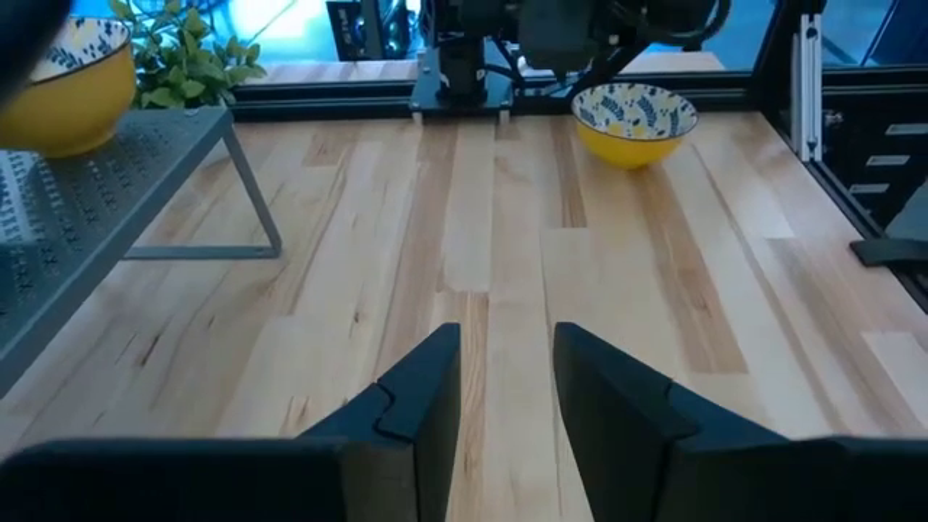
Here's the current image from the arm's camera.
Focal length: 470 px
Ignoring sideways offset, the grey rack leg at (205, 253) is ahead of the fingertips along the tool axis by 30.7 centimeters.
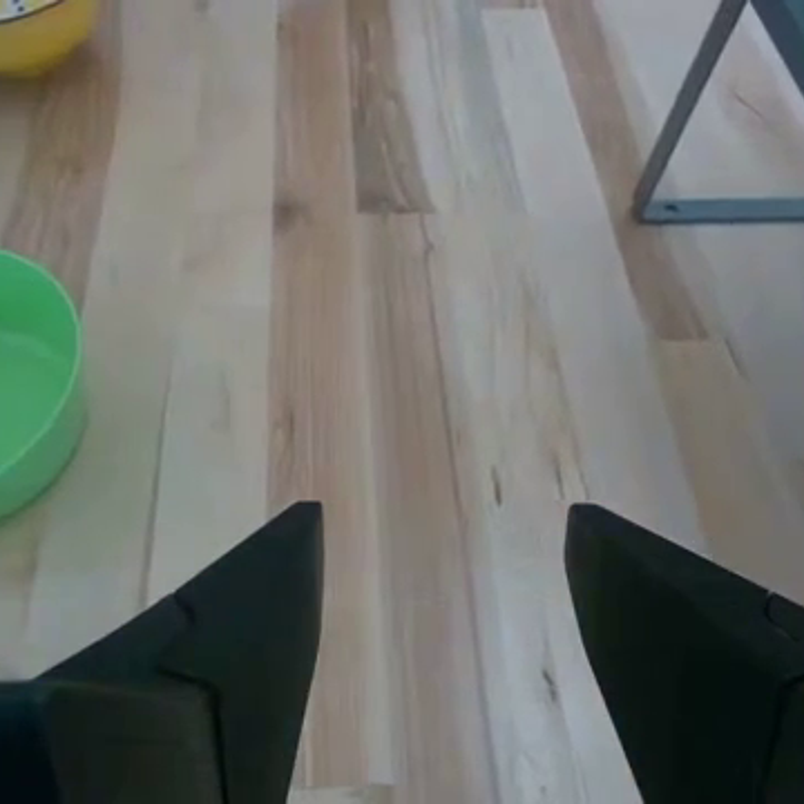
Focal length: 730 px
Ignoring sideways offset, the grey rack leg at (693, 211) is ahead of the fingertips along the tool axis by 29.4 centimeters.
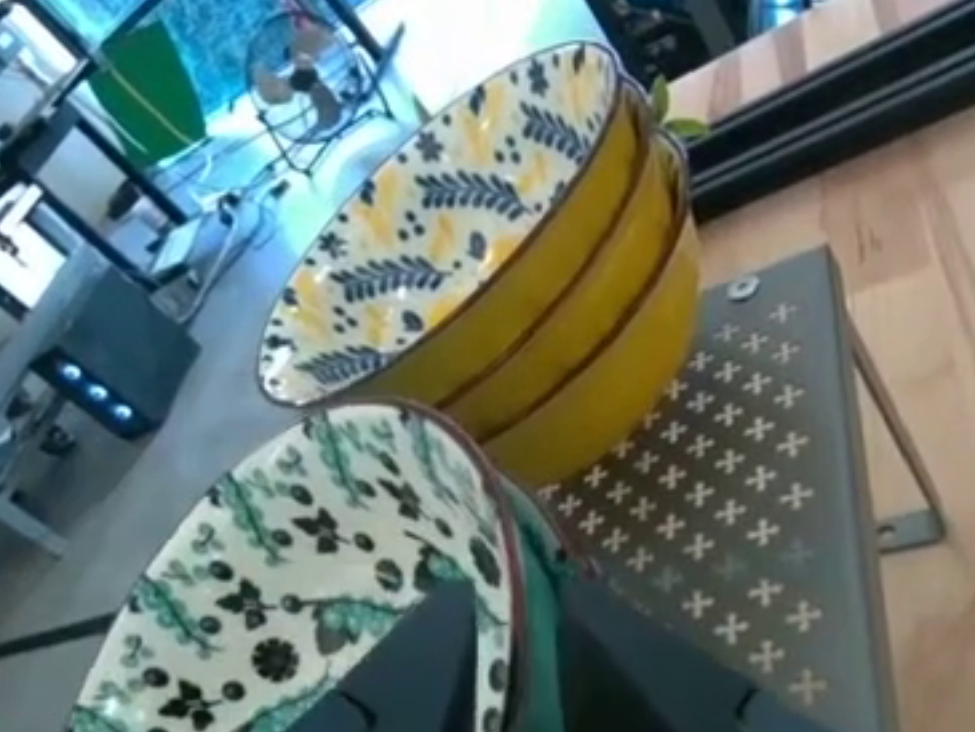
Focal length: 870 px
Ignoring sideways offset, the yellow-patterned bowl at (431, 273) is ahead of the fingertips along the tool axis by 17.6 centimeters.
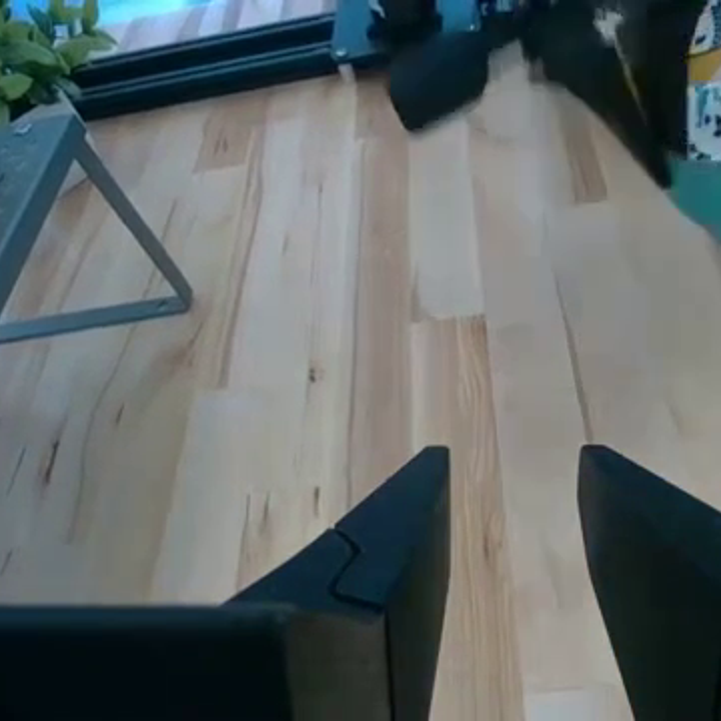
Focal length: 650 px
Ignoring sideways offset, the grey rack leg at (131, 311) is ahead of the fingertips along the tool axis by 31.5 centimeters.
